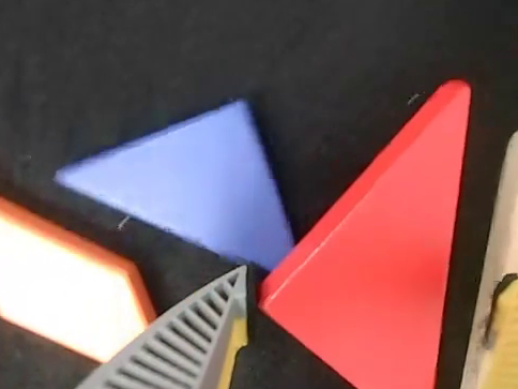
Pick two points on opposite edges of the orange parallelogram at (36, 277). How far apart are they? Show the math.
Actual size ~ 2.7 cm
Opposite edges: (14, 323), (60, 228)
Apparent size = sqrt((60 - 14)**2 + (323 - 228)**2) = 106 px
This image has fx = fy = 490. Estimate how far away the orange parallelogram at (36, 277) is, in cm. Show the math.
Distance = focal length * actual size / apparent size = 490 * 2.7 / 106 = 12.5 cm
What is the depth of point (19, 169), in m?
0.122
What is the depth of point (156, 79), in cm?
11.5
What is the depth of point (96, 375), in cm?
8.8
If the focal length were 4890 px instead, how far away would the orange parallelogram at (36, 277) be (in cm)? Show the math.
Distance = focal length * actual size / apparent size = 4890 * 2.7 / 106 = 124.6 cm
